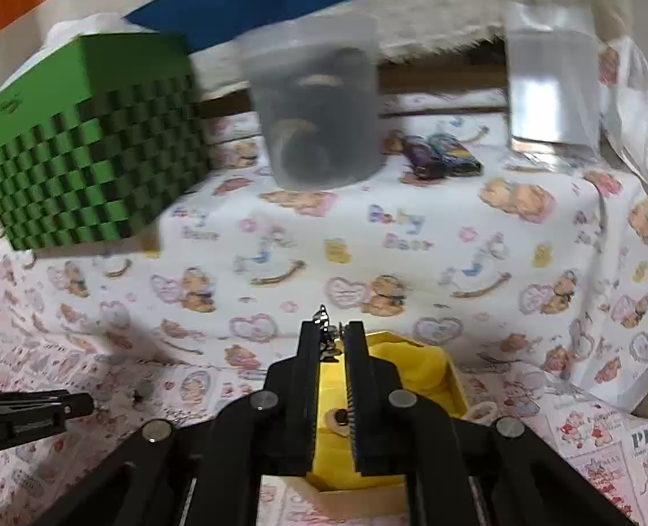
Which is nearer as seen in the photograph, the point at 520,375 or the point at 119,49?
the point at 119,49

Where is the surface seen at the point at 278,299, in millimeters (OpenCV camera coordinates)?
(-31, 25, 235)

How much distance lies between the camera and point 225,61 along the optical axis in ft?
0.81

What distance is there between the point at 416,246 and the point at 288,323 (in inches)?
4.15

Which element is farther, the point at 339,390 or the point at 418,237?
the point at 339,390

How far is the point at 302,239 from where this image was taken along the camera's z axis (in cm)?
20.9

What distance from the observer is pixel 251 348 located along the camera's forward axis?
26.4 cm

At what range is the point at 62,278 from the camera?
25.6 cm

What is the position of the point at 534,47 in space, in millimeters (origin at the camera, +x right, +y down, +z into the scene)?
(142, -144, 171)

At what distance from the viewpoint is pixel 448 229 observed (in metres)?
0.19

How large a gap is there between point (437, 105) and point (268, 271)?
191 millimetres

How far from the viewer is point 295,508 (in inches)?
6.64

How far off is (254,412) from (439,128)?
10.25 inches

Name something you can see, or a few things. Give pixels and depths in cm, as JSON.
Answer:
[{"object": "spray bottle", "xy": [551, 44], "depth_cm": 16.4}, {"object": "green checkered box", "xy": [94, 147], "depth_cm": 16.6}, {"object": "translucent tub", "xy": [317, 113], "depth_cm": 18.9}]

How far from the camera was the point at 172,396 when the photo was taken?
257 millimetres

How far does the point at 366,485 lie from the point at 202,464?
0.12m

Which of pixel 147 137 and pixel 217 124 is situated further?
pixel 217 124

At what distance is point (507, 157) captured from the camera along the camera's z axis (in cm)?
20.9
